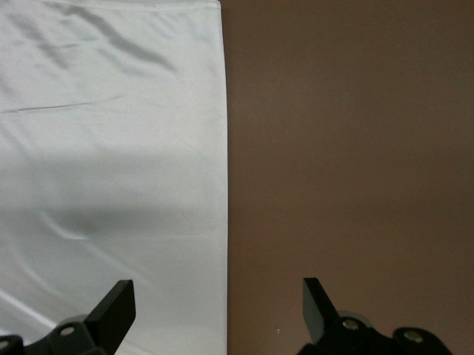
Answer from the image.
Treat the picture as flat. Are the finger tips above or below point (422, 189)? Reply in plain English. In the picture, the finger tips are below point (422, 189).
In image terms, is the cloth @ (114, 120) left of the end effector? Yes.
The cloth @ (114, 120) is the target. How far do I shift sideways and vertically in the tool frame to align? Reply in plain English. It's 16.5 cm to the left and 11.4 cm up.
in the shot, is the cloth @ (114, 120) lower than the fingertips No.
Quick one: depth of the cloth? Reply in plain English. Around 40.9 cm.
